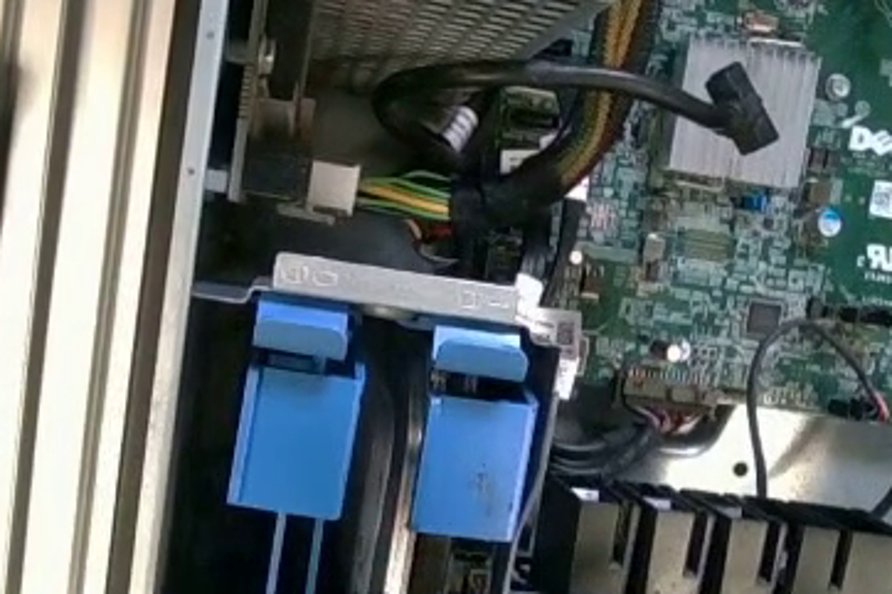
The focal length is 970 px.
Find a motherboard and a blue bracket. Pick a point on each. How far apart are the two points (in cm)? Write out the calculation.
Motherboard: at (890, 232), depth ≈ 32.7 cm
Blue bracket: at (474, 474), depth ≈ 18.0 cm
Gap in the image plane ≈ 17.0 cm
Depth gap = 32.7 − 18.0 = 14.7 cm
Total distance = √(gap in the image plane² + depth gap²) = √(17.0² + 14.7²) = 22.5 cm
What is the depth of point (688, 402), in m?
0.325
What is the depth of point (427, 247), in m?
0.274
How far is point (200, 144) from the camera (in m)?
0.154
